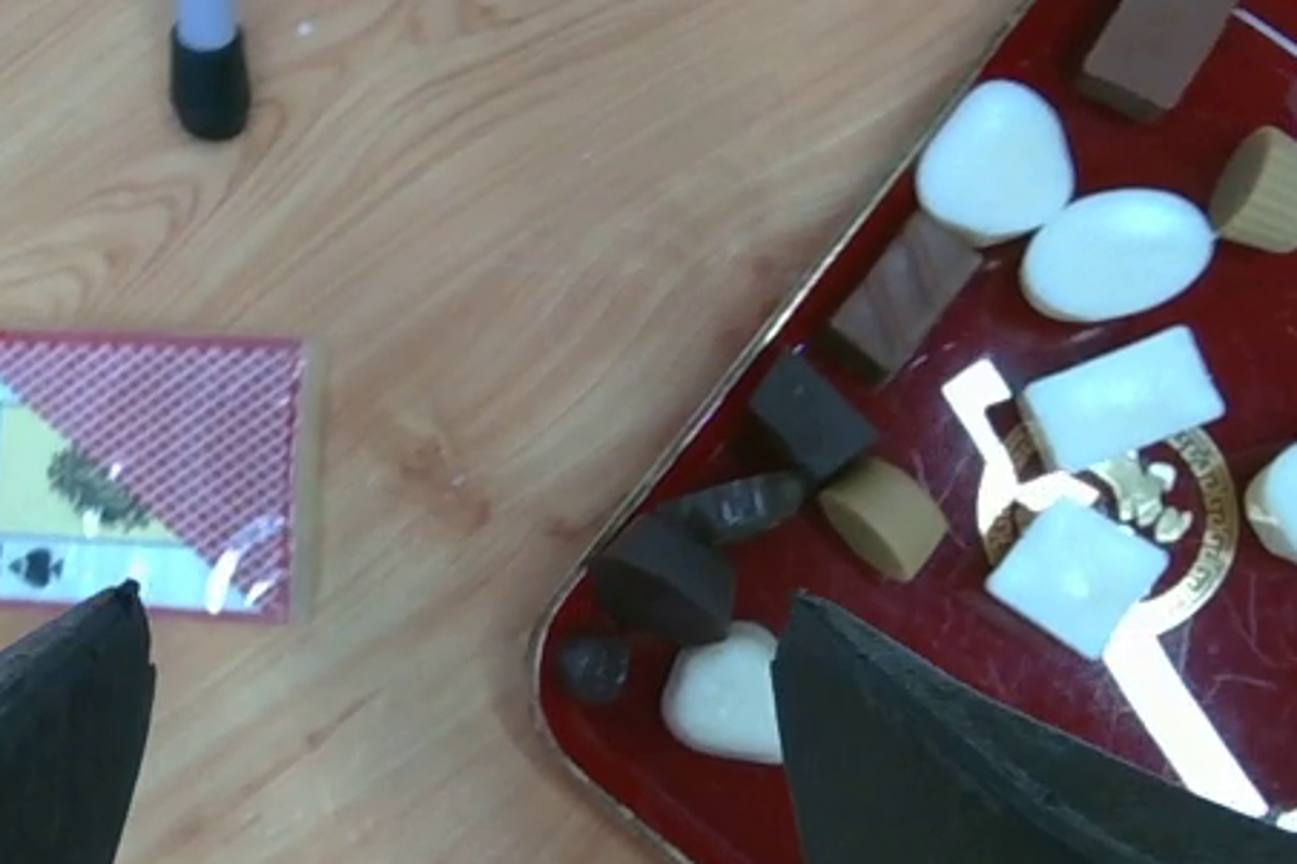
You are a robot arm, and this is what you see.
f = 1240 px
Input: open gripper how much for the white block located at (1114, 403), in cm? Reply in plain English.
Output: Around 2.0 centimetres, I'd say.
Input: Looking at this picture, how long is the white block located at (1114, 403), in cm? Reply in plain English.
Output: I make the white block located at (1114, 403) about 3.8 centimetres.
